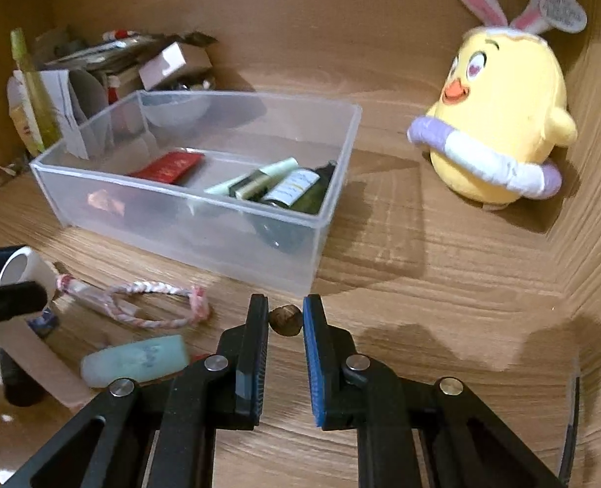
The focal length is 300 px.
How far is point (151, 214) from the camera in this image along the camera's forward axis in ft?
0.586

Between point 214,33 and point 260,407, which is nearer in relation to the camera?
point 260,407

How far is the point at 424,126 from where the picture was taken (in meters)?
0.234

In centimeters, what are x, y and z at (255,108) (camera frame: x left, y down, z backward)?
(4.3, -13.1, -27.1)

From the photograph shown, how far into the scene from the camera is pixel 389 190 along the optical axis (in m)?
0.284

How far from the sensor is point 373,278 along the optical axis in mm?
212

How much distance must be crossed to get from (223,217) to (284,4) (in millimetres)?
306

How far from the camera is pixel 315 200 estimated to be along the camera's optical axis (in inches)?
8.19

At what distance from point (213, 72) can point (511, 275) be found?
17.14 inches

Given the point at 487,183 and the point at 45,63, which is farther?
the point at 45,63

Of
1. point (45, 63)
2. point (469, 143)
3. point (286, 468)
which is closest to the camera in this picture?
point (286, 468)

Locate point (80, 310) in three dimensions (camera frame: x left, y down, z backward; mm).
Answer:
(162, 52, -179)

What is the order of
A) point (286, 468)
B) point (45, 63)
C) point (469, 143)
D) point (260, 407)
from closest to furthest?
point (260, 407)
point (286, 468)
point (469, 143)
point (45, 63)

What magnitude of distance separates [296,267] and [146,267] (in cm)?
12.0

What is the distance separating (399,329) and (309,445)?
0.091 meters

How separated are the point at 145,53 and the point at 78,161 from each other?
16.5 cm

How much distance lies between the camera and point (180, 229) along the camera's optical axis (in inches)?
7.16

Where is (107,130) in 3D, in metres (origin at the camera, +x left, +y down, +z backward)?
(0.203, -0.119, -0.258)

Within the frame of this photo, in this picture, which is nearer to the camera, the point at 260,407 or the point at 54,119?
the point at 260,407

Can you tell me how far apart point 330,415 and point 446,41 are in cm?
38.2

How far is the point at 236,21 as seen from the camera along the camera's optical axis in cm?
31.2

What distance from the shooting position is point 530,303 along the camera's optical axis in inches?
7.49

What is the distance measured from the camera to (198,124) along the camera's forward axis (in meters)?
0.299
